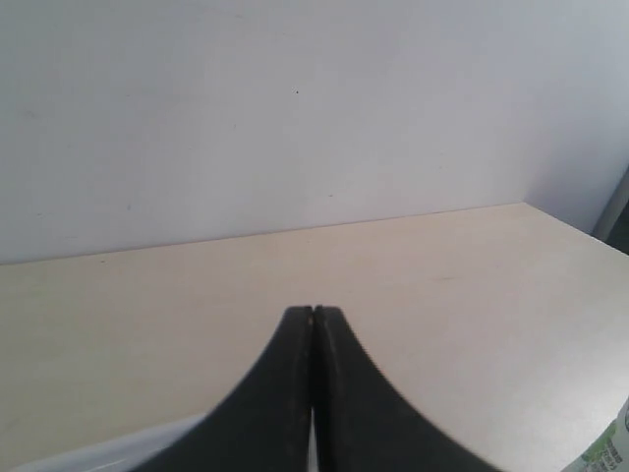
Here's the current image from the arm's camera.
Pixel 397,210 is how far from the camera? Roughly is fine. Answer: 67 centimeters
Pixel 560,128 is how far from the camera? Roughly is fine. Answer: 81 centimeters
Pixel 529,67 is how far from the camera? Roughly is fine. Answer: 67 centimeters
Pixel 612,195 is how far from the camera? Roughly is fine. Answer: 116 centimeters
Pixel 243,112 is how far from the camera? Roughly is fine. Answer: 44 centimeters
